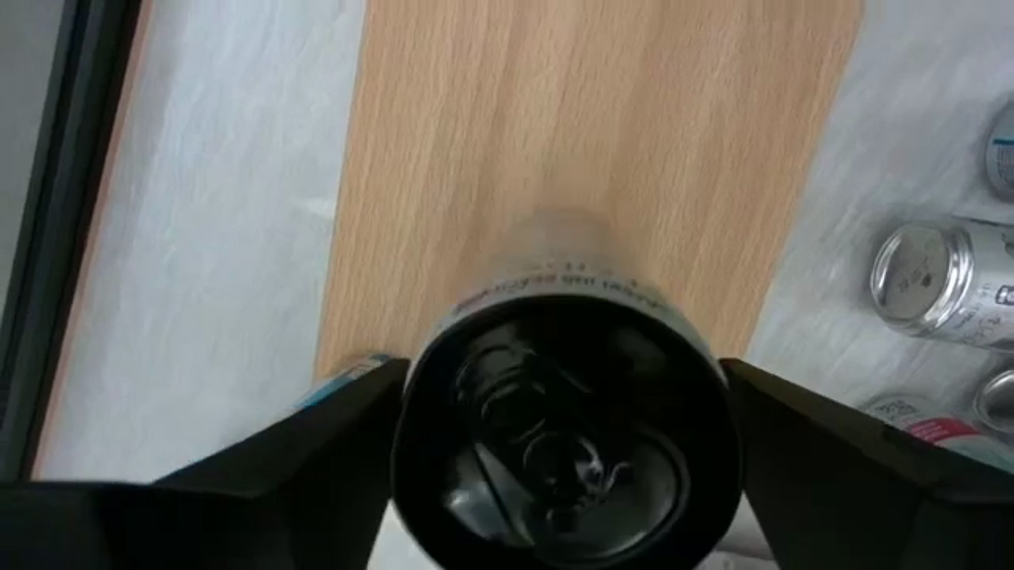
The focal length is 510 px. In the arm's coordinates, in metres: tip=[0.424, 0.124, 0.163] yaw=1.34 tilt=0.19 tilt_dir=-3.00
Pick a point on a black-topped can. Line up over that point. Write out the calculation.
Black-topped can: pixel (564, 436)
Going straight down, the gripper lands at: (559, 379)
Gap right in the image ≈ 0.001 m
Gap up in the image ≈ 0.001 m
Image right, in the arm's axes = (cos(yaw), sin(yaw)) = (cos(1.34), sin(1.34)) = (0.229, 0.973)
Image up, in the arm's axes = (-sin(yaw), cos(yaw)) = (-0.973, 0.229)
Move = gap right × image right + gap up × image up = 0.001 × (0.229, 0.973) + 0.001 × (-0.973, 0.229) = (-0.001, 0.001) m
Target = tip + move = (0.424, 0.124) + (-0.001, 0.001) = (0.423, 0.125) m
Distance to move = √((-0.001)² + 0.001²) = 0.001 m
Lined up to begin with (within 0.02 m)? 0.001 < 0.02, so yes
